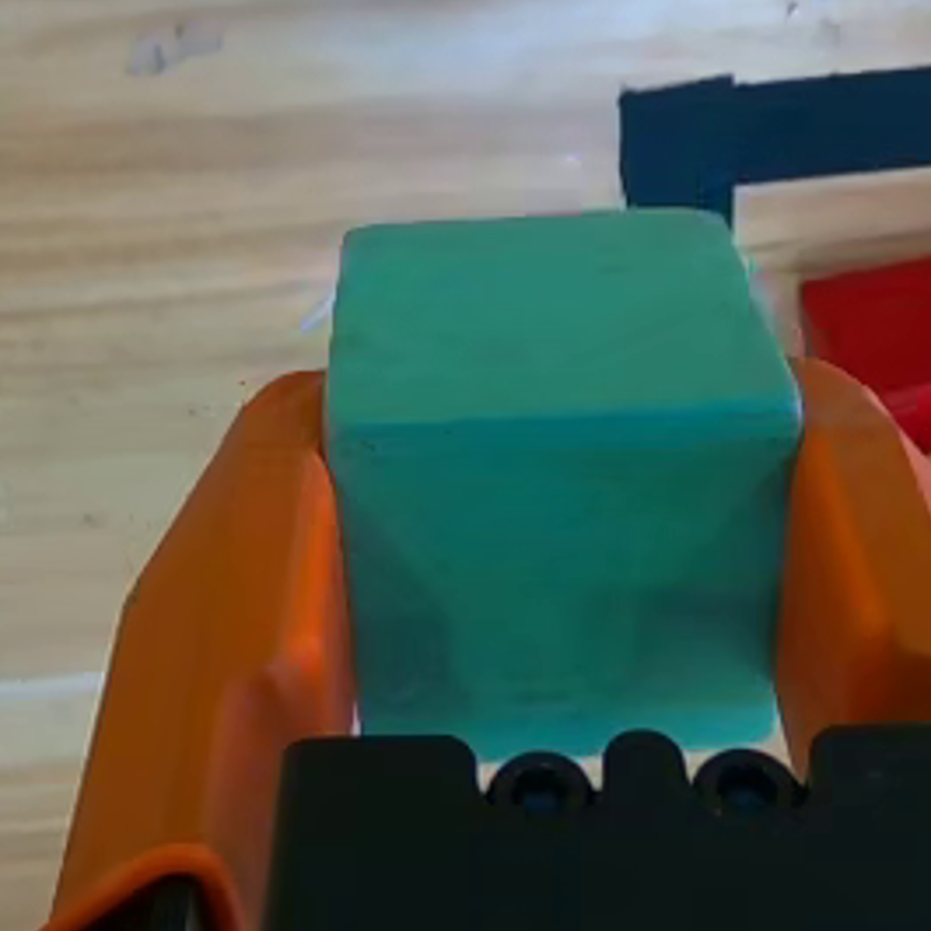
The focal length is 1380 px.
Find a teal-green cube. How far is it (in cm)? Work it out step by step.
Position in the image: (565, 414)
Opposite edges: (340, 497), (787, 470)
Size in pixels = √((787 - 340)² + (497 - 470)²) = 448 px
True size ≈ 3.9 cm
Distance = focal length · true size / size in pixels = 1380 · 3.9 / 448 = 12.0 cm
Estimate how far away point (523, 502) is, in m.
0.122
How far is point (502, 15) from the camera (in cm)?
23.5
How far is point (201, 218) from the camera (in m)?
0.254
